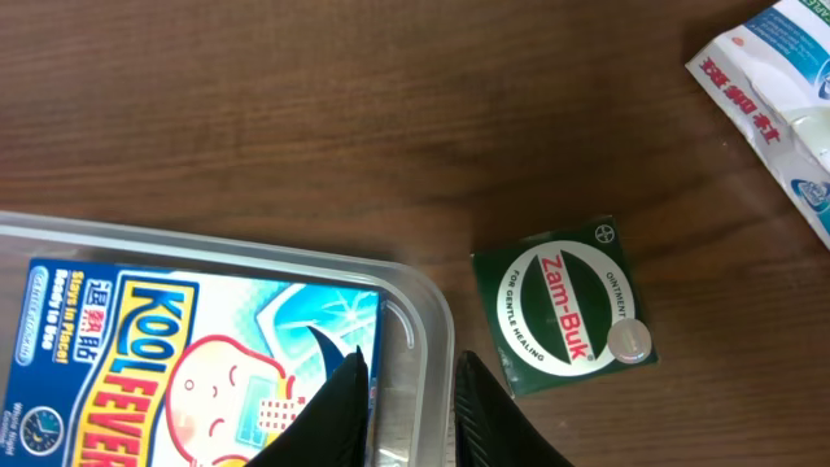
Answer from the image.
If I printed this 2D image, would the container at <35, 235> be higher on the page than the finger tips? yes
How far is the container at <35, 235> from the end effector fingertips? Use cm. 25.4 cm
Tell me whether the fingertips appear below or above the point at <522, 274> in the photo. below
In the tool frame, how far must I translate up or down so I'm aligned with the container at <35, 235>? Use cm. 2.8 cm down
